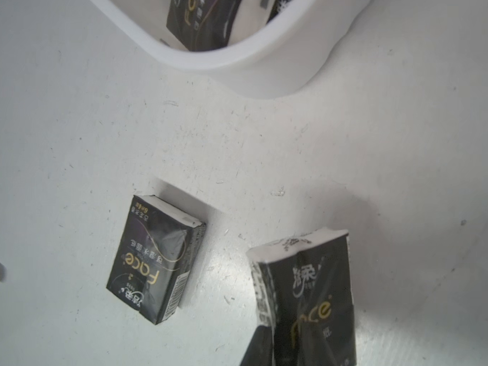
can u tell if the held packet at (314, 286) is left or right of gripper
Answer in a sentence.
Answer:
Horizontally, the held packet at (314, 286) is offset from the gripper to the right.
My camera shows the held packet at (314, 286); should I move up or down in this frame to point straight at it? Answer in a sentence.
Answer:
To point right at the held packet at (314, 286), the image-frame shift for the gripper is up.
